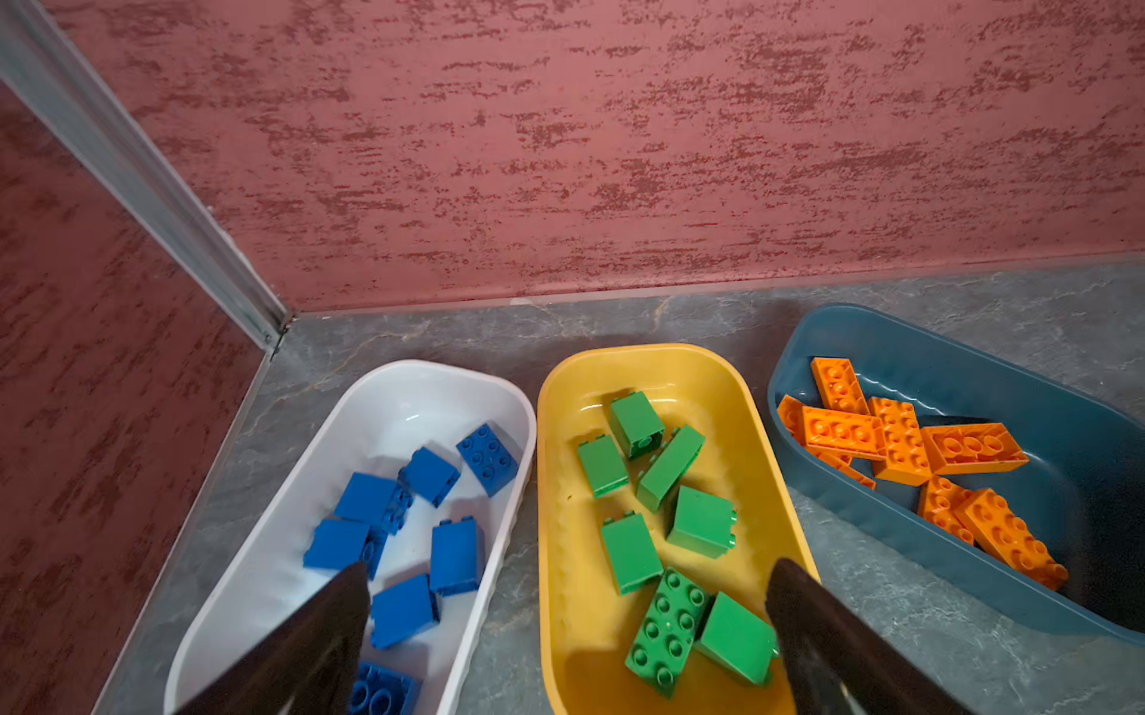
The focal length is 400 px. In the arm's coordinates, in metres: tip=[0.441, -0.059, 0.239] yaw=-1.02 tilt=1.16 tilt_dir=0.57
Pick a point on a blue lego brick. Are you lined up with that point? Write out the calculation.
Blue lego brick: pixel (459, 540)
Spot straight below the gripper: (582, 667)
Gap right in the image ~ -0.084 m
Gap up in the image ~ 0.068 m
Image right, in the arm's axes = (cos(yaw), sin(yaw)) = (cos(-1.02), sin(-1.02)) = (0.523, -0.852)
Image up, in the arm's axes = (-sin(yaw), cos(yaw)) = (0.852, 0.523)
Move = gap right * image right + gap up * image up = -0.084 * (0.523, -0.852) + 0.068 * (0.852, 0.523) = (0.014, 0.107) m
Target = tip + move = (0.441, -0.059) + (0.014, 0.107) = (0.455, 0.048) m
Distance to move = sqrt(0.014**2 + 0.107**2) = 0.108 m
Lined up (within 0.02 m)? 0.108 >= 0.02, so no
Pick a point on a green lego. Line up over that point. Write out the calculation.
Green lego: pixel (662, 646)
Spot straight below the gripper: (582, 667)
Gap right in the image ~ 0.052 m
Gap up in the image ~ 0.008 m
Image right, in the arm's axes = (cos(yaw), sin(yaw)) = (cos(-1.02), sin(-1.02)) = (0.523, -0.852)
Image up, in the arm's axes = (-sin(yaw), cos(yaw)) = (0.852, 0.523)
Move = gap right * image right + gap up * image up = 0.052 * (0.523, -0.852) + 0.008 * (0.852, 0.523) = (0.034, -0.040) m
Target = tip + move = (0.441, -0.059) + (0.034, -0.040) = (0.475, -0.099) m
Distance to move = sqrt(0.034**2 + (-0.040)**2) = 0.052 m
Already lined up (within 0.02 m)? 0.052 >= 0.02, so no
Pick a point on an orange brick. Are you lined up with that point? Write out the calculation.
Orange brick: pixel (964, 448)
Spot straight below the gripper: (582, 667)
Gap right in the image ~ 0.310 m
Gap up in the image ~ 0.125 m
Image right, in the arm's axes = (cos(yaw), sin(yaw)) = (cos(-1.02), sin(-1.02)) = (0.523, -0.852)
Image up, in the arm's axes = (-sin(yaw), cos(yaw)) = (0.852, 0.523)
Move = gap right * image right + gap up * image up = 0.310 * (0.523, -0.852) + 0.125 * (0.852, 0.523) = (0.269, -0.199) m
Target = tip + move = (0.441, -0.059) + (0.269, -0.199) = (0.710, -0.258) m
Distance to move = sqrt(0.269**2 + (-0.199)**2) = 0.335 m
Lined up (within 0.02 m)? 0.335 >= 0.02, so no
